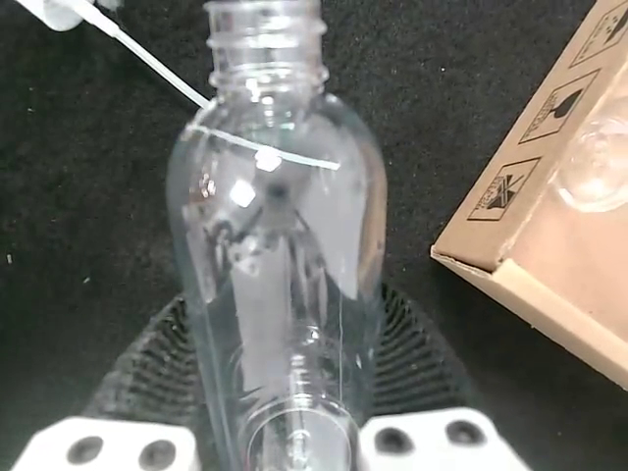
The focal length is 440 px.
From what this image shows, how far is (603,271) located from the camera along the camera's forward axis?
0.16m

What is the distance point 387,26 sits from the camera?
0.15 metres

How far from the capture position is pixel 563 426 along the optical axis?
0.17 metres

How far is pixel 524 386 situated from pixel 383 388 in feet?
0.27

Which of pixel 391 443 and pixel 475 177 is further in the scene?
pixel 475 177

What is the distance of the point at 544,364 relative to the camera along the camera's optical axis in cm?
16.4

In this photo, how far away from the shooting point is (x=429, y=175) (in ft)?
0.52

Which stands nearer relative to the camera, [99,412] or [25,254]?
[99,412]

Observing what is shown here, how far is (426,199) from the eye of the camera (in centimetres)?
15.8

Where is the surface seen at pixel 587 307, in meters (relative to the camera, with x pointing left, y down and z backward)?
(-0.101, 0.028, -0.162)

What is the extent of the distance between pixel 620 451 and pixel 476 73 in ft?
0.50

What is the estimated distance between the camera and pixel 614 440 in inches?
6.55

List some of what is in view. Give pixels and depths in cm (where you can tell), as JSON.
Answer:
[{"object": "clear bottle", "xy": [275, 206]}, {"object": "cardboard box", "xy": [550, 206], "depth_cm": 16.0}]

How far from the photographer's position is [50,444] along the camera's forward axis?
0.281ft

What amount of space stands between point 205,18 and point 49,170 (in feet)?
0.24

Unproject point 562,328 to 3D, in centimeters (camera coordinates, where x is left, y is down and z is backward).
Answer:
(-6.7, 2.6, -11.7)

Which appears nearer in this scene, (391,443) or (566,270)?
(391,443)

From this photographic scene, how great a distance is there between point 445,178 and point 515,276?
0.06 m
